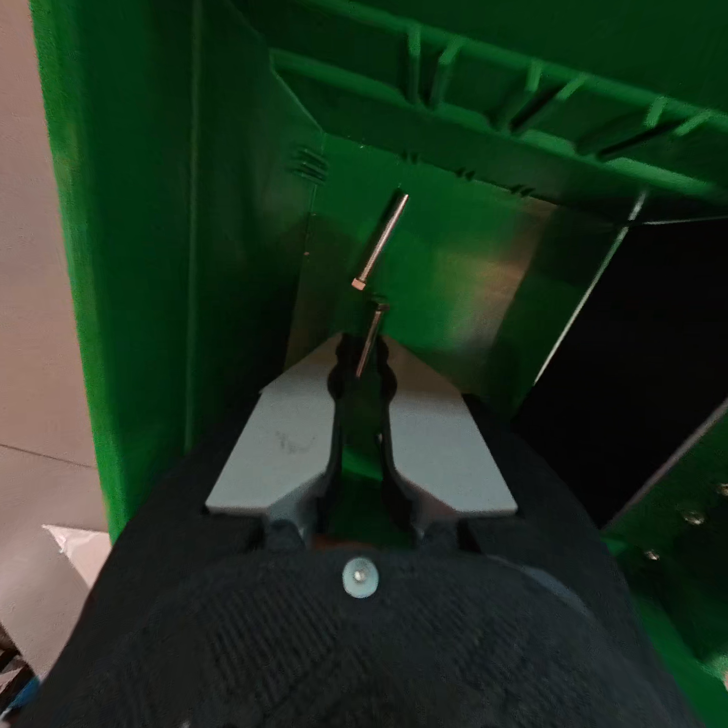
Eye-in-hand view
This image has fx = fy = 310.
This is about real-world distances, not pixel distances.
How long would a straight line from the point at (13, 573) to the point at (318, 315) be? Approx. 47.0 centimetres
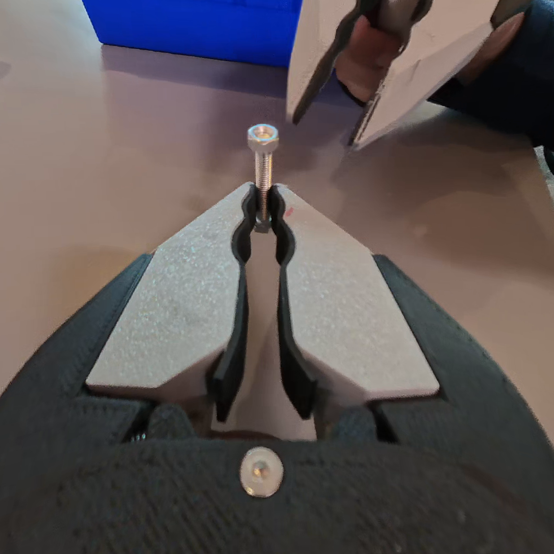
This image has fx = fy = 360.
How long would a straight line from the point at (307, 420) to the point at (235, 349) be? Approx. 11.0 centimetres
